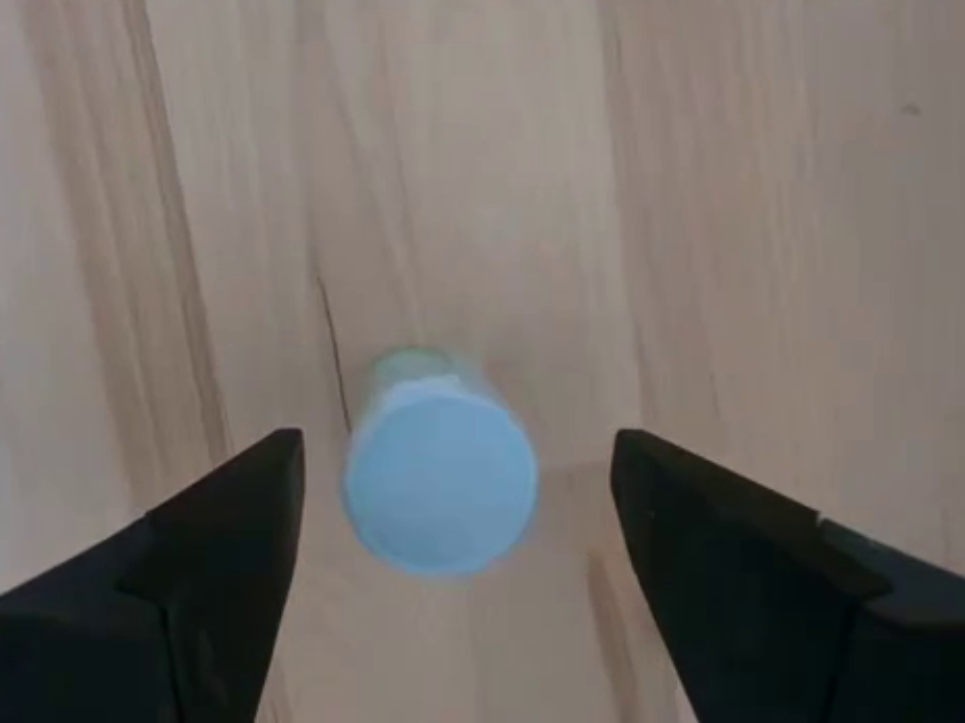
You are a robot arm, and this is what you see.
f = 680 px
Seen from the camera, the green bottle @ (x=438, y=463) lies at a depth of 9.1 centimeters.
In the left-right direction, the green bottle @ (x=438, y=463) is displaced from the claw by 0.6 centimeters left.
